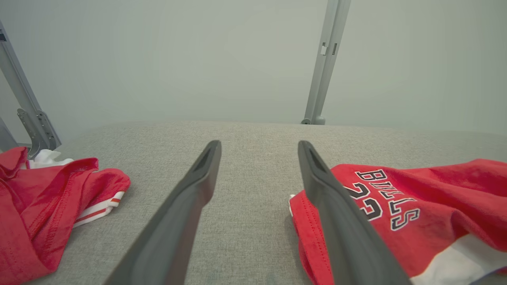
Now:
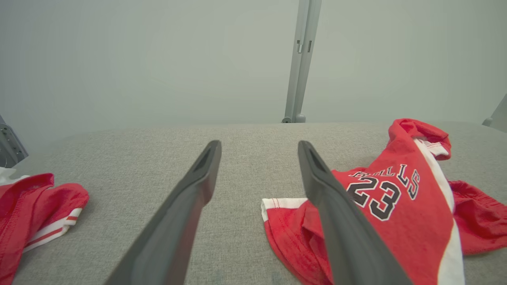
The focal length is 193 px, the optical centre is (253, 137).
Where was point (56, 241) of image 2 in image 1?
[100, 220]
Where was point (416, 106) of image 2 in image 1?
[441, 114]
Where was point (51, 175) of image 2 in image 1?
[96, 159]
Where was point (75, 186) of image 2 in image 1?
[117, 171]
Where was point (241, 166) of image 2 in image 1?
[268, 164]
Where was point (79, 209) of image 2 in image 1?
[122, 193]
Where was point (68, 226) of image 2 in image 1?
[111, 207]
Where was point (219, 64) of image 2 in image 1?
[243, 63]
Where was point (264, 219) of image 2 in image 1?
[292, 214]
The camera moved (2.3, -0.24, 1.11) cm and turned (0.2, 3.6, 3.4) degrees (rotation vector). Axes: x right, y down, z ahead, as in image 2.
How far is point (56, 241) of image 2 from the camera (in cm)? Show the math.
Match in image 1: (100, 220)
Lens distortion: too large to triangulate
Estimated depth: about 17.4 cm
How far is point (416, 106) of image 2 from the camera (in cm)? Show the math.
Match in image 1: (441, 114)
Lens distortion: too large to triangulate
Estimated depth: about 76.7 cm
